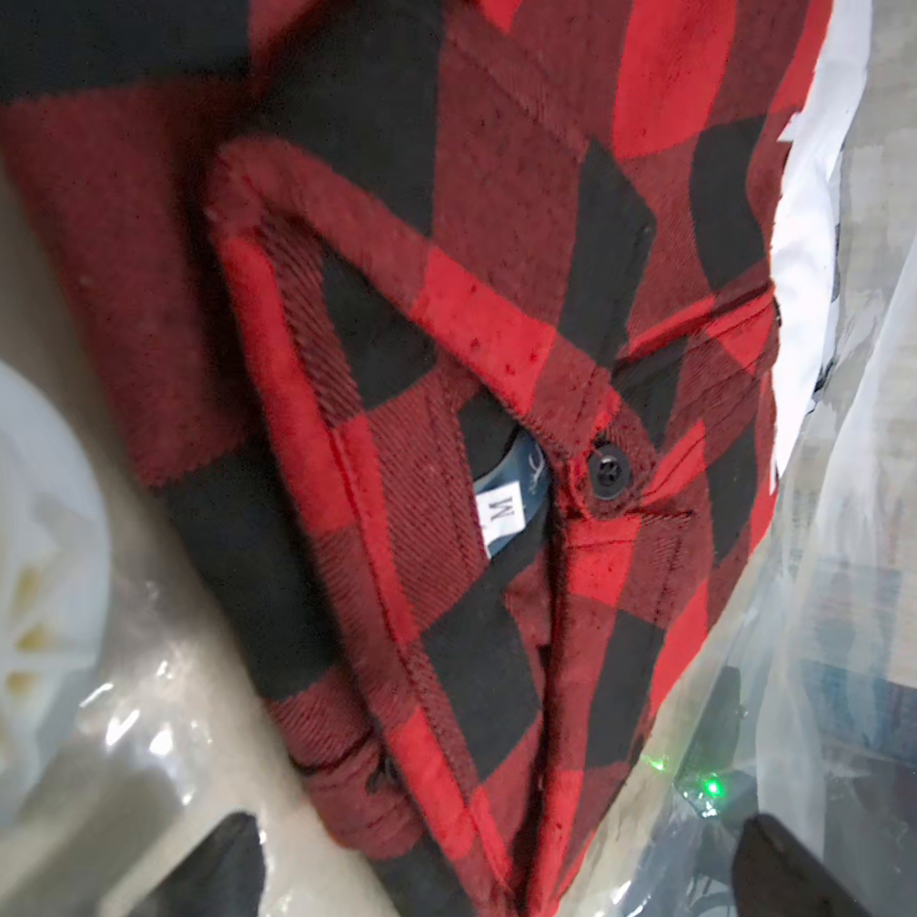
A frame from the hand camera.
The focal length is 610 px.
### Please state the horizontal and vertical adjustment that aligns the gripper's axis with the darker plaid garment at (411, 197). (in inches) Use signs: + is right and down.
(-0.5, -3.3)

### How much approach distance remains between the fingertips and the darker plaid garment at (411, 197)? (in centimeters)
2.9

